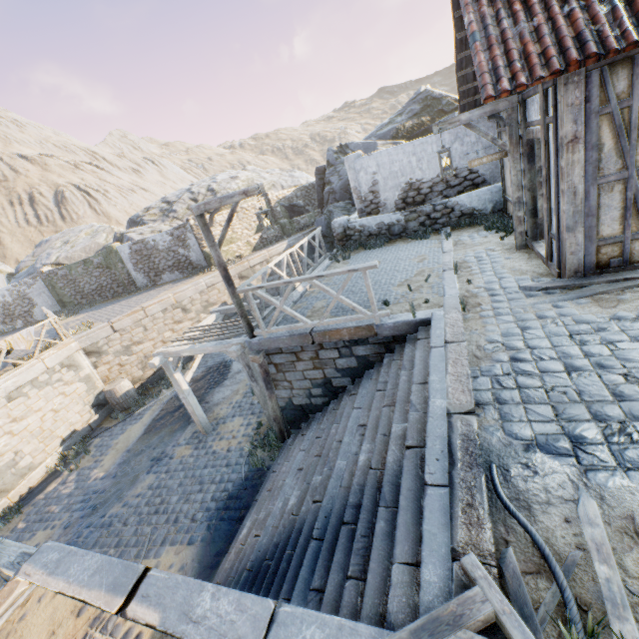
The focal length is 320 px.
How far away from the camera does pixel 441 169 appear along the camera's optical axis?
668cm

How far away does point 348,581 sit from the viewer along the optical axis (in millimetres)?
2820

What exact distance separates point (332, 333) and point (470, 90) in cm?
766

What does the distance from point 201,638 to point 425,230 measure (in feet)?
37.0

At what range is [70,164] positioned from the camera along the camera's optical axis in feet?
185

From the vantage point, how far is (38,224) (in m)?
43.6

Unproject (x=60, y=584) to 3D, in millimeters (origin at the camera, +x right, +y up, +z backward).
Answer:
(-2490, -2547, -3070)

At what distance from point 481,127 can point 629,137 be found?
631 centimetres

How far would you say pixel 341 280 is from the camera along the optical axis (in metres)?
9.22

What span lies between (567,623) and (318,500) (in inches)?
123

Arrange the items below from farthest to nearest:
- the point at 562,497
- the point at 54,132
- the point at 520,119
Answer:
the point at 54,132, the point at 520,119, the point at 562,497

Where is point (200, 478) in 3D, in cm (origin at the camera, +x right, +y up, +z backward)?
(-317, -423, -848)

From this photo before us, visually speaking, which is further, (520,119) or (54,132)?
(54,132)

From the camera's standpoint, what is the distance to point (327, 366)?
22.8ft

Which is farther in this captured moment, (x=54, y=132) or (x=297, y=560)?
(x=54, y=132)

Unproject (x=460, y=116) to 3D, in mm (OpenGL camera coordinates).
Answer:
(2786, 4007, -6301)

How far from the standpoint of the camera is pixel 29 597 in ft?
10.1

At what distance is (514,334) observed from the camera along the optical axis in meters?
4.39

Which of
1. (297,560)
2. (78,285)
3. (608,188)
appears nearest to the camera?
(297,560)

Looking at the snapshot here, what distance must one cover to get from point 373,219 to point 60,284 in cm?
2269

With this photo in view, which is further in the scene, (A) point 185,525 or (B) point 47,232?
(B) point 47,232

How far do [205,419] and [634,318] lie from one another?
10.2 metres

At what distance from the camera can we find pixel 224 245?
2058 cm
